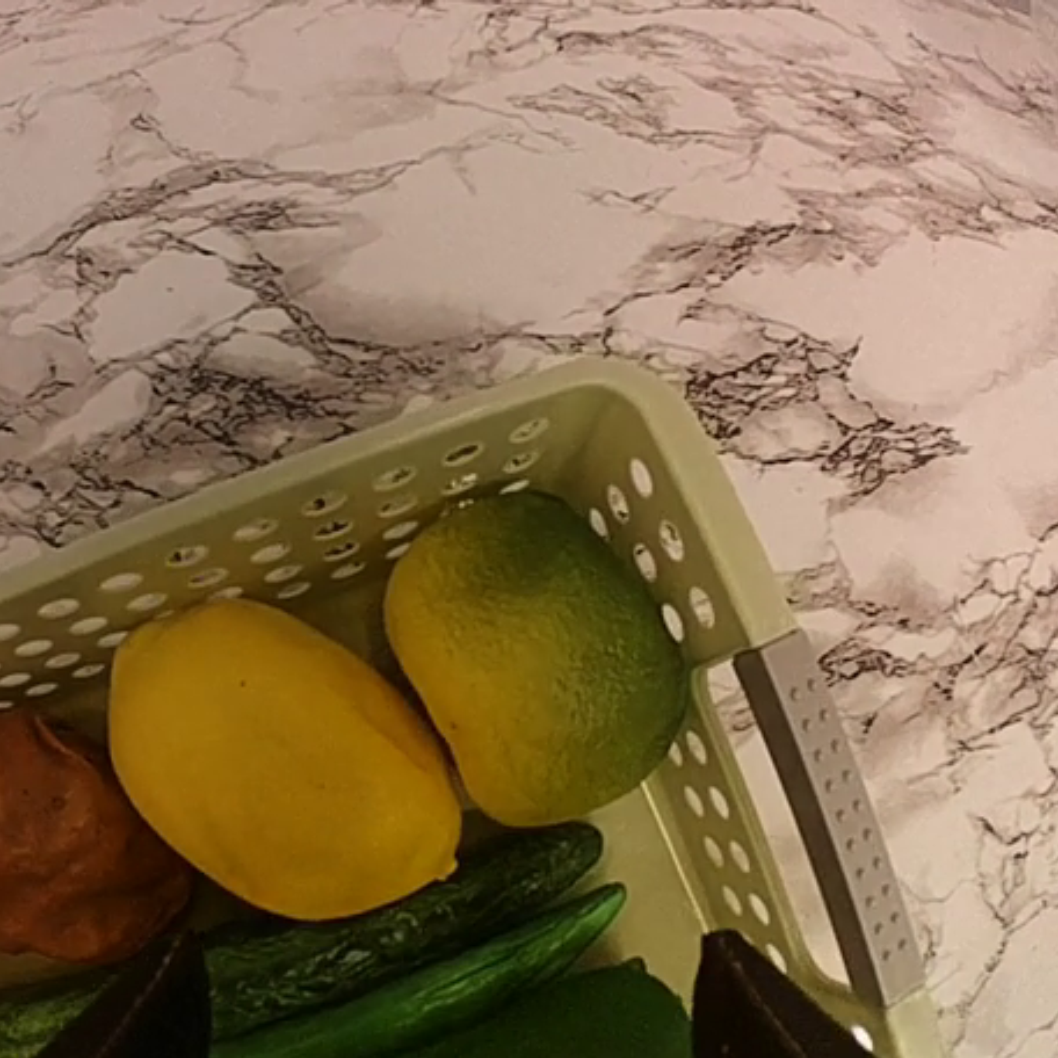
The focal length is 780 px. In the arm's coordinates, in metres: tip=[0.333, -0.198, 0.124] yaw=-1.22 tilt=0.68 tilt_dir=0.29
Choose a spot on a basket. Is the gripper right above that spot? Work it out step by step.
Basket: pixel (305, 534)
Going straight down, the gripper lands at: (433, 887)
Error right in the picture ≈ -0.027 m
Error up in the picture ≈ 0.077 m
Picture right, in the arm's axes = (cos(yaw), sin(yaw)) = (cos(-1.22), sin(-1.22)) = (0.344, -0.939)
Picture up, in the arm's axes = (-sin(yaw), cos(yaw)) = (0.939, 0.344)
Move = error right × picture right + error up × picture up = -0.027 × (0.344, -0.939) + 0.077 × (0.939, 0.344) = (0.063, 0.052) m
Goal = tip + move = (0.333, -0.198) + (0.063, 0.052) = (0.396, -0.146) m
Length of the move = √(0.063² + 0.052²) = 0.082 m
Lined up (within 0.02 m)? 0.082 ≥ 0.02, so no
